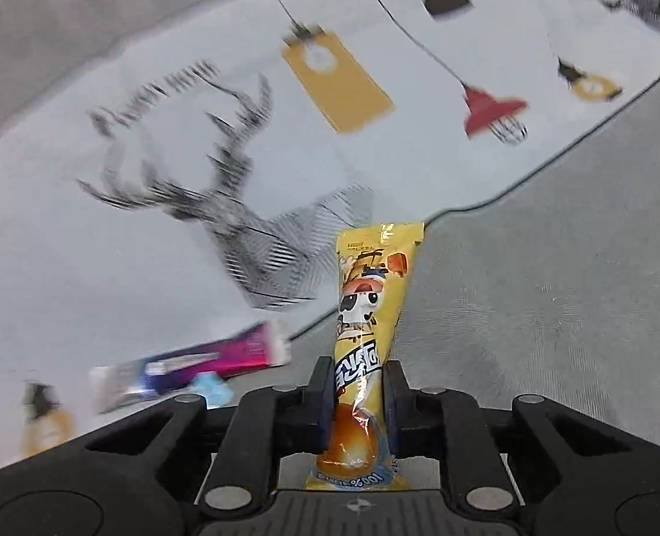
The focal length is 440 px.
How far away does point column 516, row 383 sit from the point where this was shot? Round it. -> roughly 21cm
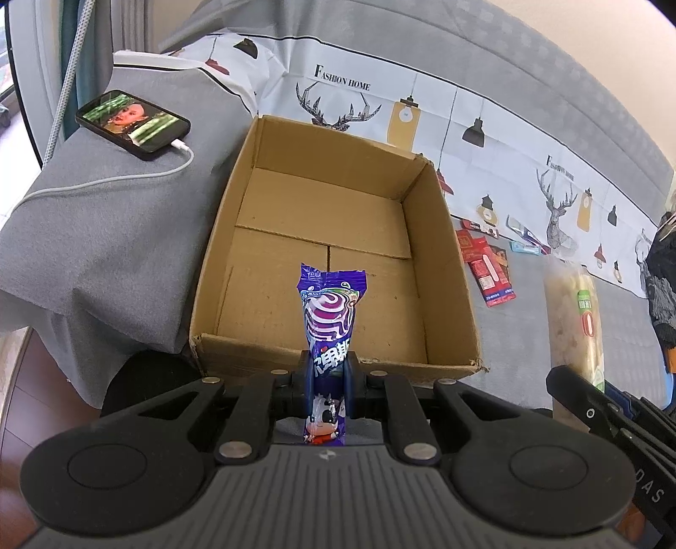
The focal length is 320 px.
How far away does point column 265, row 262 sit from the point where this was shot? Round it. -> roughly 40cm
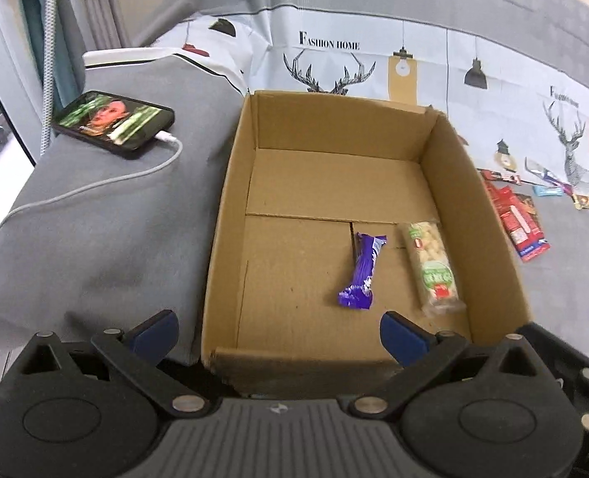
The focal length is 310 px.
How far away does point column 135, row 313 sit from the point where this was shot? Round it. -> roughly 23cm
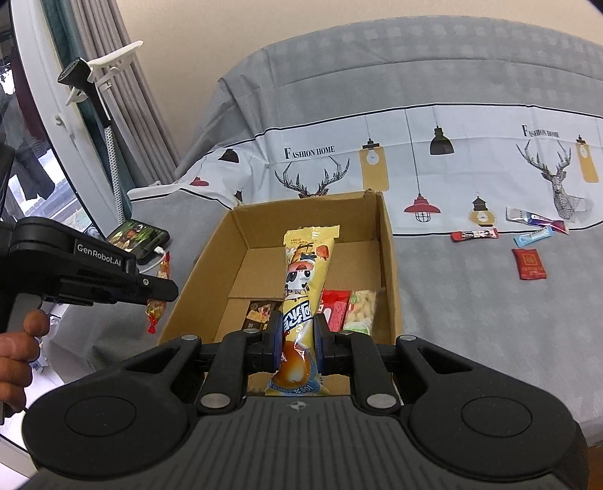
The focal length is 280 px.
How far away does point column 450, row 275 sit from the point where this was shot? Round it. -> roughly 44cm
